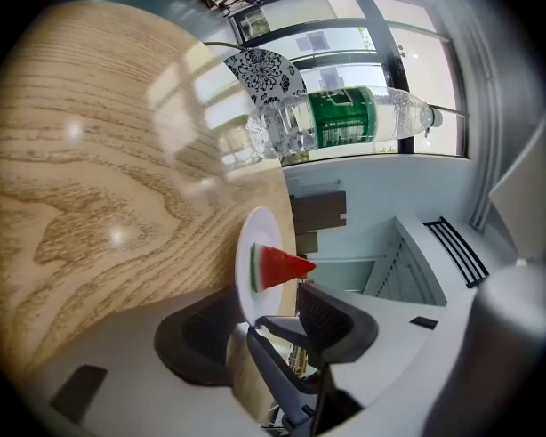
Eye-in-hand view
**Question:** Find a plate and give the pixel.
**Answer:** [244, 260]

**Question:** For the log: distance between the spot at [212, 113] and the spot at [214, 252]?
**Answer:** 5.1 inches.

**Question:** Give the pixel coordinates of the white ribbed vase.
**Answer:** I can't see the white ribbed vase here.

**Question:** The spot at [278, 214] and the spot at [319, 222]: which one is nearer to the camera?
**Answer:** The spot at [278, 214].

